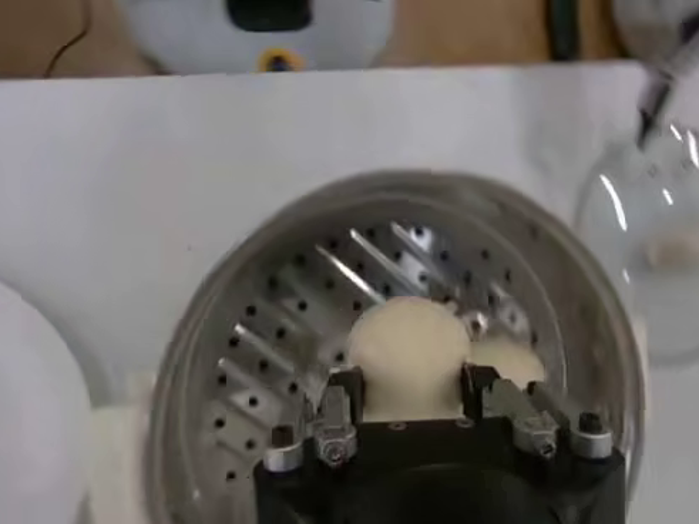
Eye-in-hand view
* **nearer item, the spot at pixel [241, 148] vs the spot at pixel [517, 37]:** the spot at pixel [241, 148]
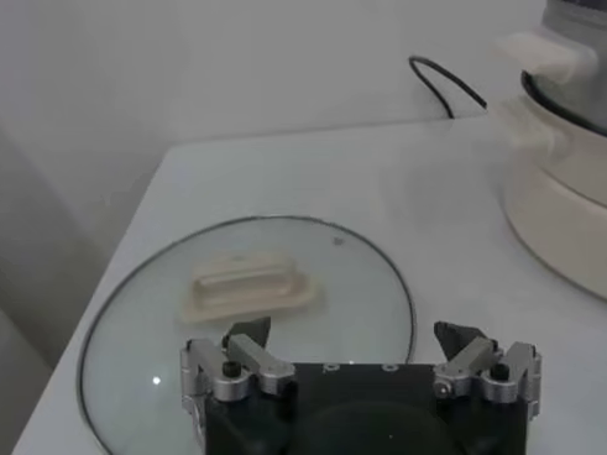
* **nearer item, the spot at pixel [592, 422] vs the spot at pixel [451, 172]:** the spot at pixel [592, 422]
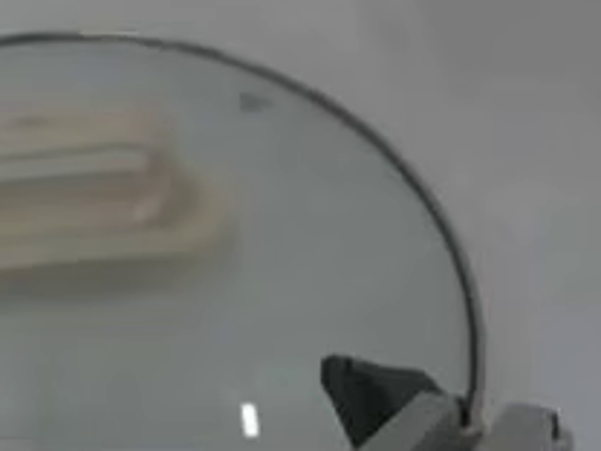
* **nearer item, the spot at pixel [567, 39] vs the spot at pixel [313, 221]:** the spot at pixel [313, 221]
